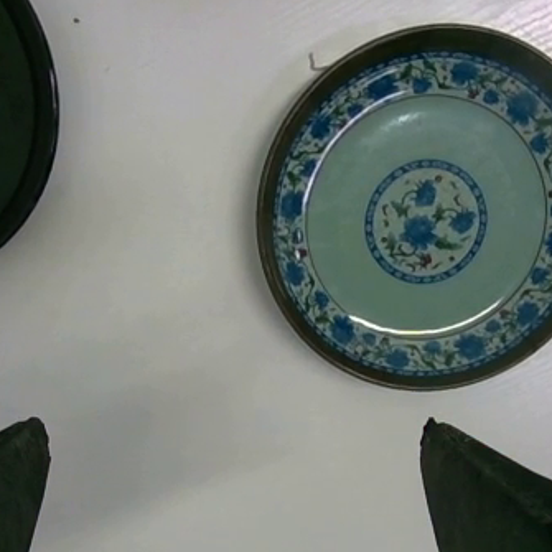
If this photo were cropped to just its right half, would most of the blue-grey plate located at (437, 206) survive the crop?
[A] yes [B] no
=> A
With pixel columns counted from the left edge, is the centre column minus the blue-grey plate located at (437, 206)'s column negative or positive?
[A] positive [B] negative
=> B
